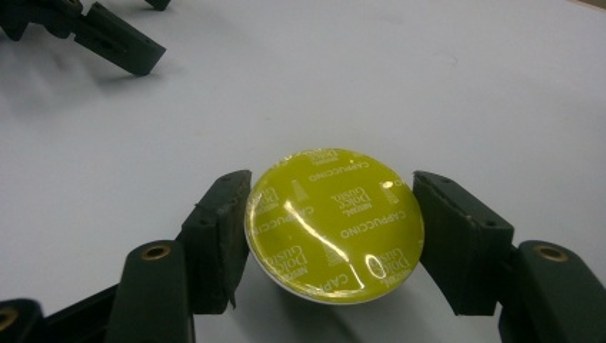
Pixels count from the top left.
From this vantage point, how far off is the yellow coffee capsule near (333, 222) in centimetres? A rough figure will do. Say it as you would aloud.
eight centimetres
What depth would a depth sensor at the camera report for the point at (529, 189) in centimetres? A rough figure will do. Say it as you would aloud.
fifteen centimetres
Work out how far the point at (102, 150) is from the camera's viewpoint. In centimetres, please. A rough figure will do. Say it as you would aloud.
fifteen centimetres
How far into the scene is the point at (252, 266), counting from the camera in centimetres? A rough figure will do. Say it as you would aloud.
ten centimetres
